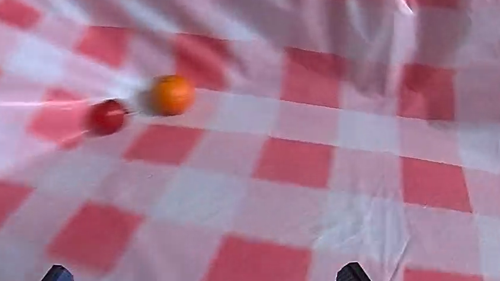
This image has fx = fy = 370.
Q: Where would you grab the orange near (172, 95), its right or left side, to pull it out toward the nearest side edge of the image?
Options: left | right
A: left
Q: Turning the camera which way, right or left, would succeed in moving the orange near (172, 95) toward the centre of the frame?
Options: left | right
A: left
